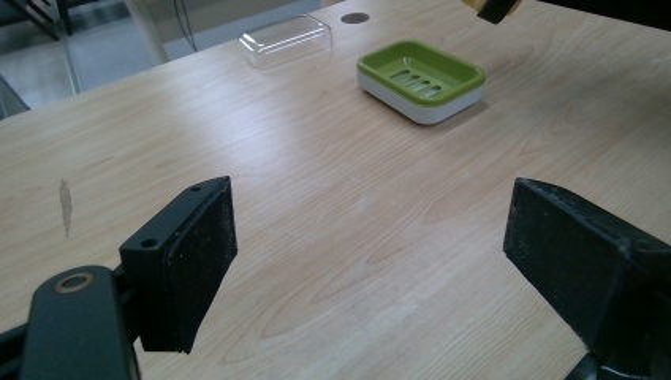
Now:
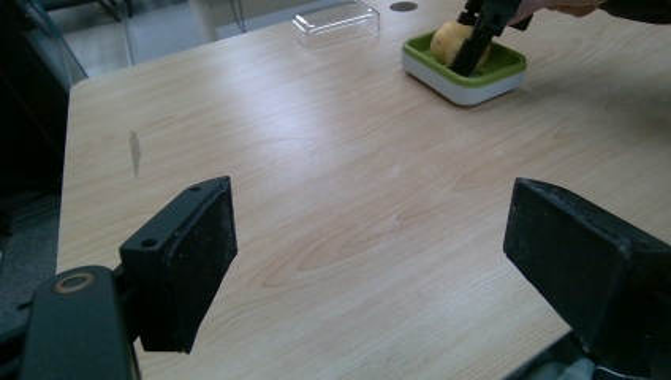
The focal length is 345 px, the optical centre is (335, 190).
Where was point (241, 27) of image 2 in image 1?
[190, 42]
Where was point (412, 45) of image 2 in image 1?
[366, 62]
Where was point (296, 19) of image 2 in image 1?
[243, 38]
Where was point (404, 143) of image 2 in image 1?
[367, 171]
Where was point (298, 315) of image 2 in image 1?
out of view
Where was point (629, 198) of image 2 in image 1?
hidden
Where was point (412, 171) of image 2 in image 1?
[378, 204]
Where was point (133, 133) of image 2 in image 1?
[64, 182]
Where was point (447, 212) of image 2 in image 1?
[419, 250]
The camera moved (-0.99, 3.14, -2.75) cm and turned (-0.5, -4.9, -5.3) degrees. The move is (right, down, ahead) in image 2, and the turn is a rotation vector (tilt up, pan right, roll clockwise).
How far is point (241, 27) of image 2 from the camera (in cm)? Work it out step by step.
Match in image 1: (190, 42)
Lens distortion: small
With the camera's turn undone = (190, 42) rotated by (0.5, 4.9, 5.3) degrees = (237, 32)
Shift in y = 32 - 27 = 5 px, too small to triangulate
Depth ~ 160.7 cm
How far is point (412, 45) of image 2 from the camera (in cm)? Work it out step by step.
Match in image 1: (366, 62)
Lens distortion: small
With the camera's turn undone = (366, 62) rotated by (0.5, 4.9, 5.3) degrees = (408, 62)
Shift in y = 62 - 45 = 17 px
Pixels from centre = 62 - 190 = -128 px
Depth = (focal length * move down - pixels from centre * move ahead) / shift = (345 * 3.14 - (-128) * (-2.75)) / 17 = (1083.3 - 352) / 17 = 731.3 / 17 = 43.0 cm
